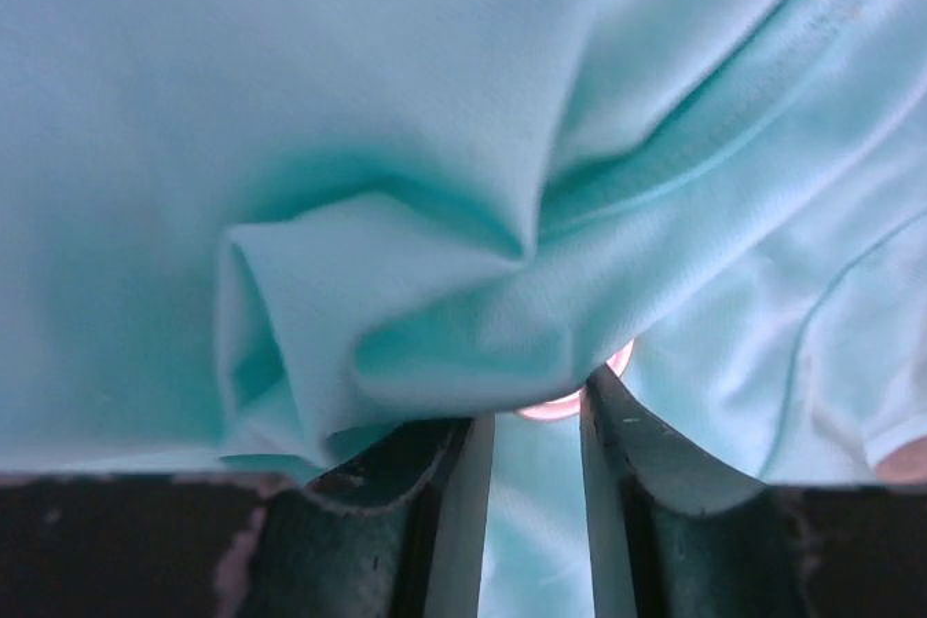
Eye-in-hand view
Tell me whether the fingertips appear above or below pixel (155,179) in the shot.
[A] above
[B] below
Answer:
B
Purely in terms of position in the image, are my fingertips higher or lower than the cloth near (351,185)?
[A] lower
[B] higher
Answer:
A
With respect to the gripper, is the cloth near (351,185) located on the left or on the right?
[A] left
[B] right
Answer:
A
